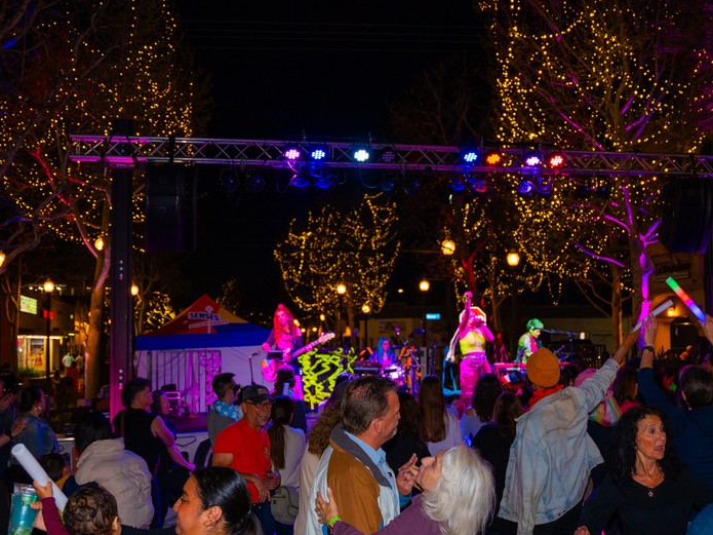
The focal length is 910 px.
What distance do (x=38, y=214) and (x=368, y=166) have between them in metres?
7.07

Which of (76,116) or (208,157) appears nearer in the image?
(208,157)

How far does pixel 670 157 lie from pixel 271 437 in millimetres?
10316

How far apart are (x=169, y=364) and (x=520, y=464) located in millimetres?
17740

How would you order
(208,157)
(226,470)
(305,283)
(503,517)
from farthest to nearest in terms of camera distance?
(305,283)
(208,157)
(503,517)
(226,470)

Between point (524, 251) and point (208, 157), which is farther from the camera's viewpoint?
point (524, 251)

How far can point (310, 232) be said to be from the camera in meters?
47.5

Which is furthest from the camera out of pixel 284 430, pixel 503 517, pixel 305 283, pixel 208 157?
pixel 305 283

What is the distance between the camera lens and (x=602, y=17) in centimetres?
2009

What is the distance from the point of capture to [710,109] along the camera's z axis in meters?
15.8

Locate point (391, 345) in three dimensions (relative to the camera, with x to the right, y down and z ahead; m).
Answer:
(0.88, 1.94, 22.65)

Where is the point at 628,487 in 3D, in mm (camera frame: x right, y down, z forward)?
(1253, 1012, 4116)

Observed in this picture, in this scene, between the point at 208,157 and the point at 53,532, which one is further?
the point at 208,157

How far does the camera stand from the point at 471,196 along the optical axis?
102 ft

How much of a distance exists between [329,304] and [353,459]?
43483mm

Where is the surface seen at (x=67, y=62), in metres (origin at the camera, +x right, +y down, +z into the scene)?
(-5.52, -3.93, 17.83)

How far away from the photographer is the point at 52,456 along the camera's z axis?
25.0 feet

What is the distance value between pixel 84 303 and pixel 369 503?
179ft

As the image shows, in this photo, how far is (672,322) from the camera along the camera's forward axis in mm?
32252

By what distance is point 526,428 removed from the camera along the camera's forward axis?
568cm

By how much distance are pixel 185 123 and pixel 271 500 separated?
56.9 feet

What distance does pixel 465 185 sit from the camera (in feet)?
54.0

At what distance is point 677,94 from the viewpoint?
2066cm
